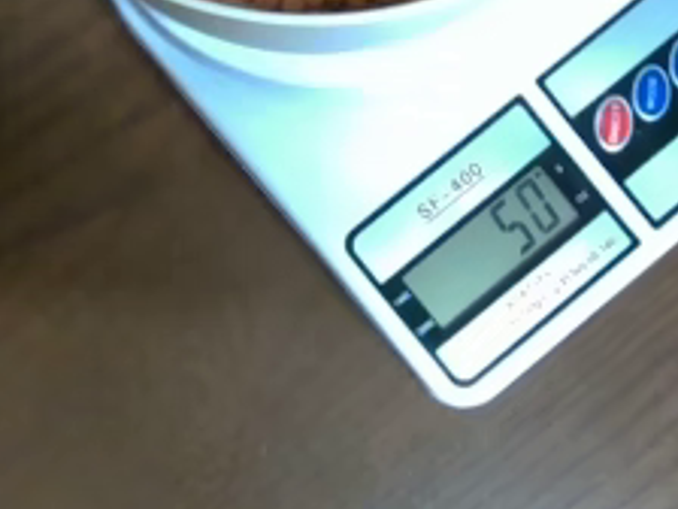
### More than 6.2 inches between the camera and pixel (13, 252)?
Yes.

### Straight-line distance, pixel (325, 465) to pixel (573, 1), in inches?
6.2 inches.

### Can you estimate how far pixel (394, 301) is from pixel (13, 252), in inches?
4.7 inches.

### How much is the distance from pixel (416, 292) to pixel (676, 53), in inches?
4.1 inches.

### For this image, determine the depth of pixel (46, 437). (in inches)
11.5 inches.

### Say the depth of pixel (394, 301). (in inches)
11.2 inches.

### is the camera less than 7.5 inches away from pixel (676, 53)
No.

### Along the viewing direction, how far away is pixel (573, 1), in inches?
11.8 inches.

